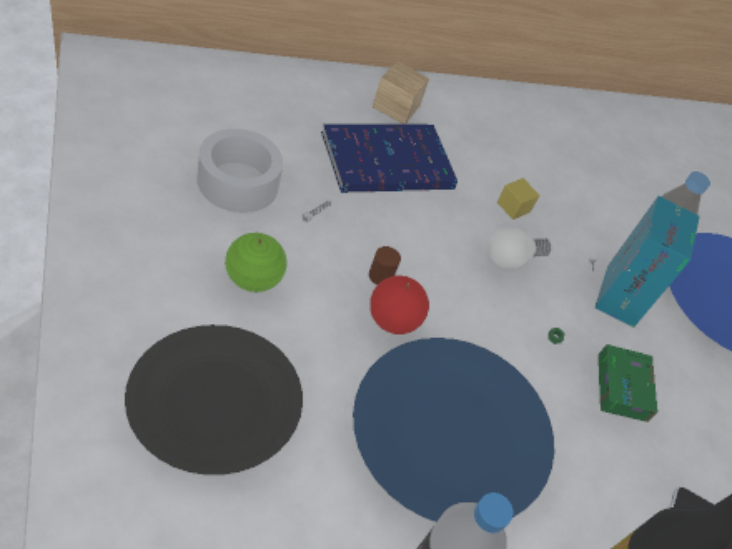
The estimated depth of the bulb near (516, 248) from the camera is 41.5 inches.
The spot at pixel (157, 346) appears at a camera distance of 35.0 inches.
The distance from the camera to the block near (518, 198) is 44.8 inches.
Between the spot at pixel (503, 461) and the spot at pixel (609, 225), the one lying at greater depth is the spot at pixel (609, 225).
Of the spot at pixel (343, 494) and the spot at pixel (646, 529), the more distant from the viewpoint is the spot at pixel (343, 494).
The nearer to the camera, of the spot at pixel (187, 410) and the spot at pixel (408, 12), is the spot at pixel (187, 410).
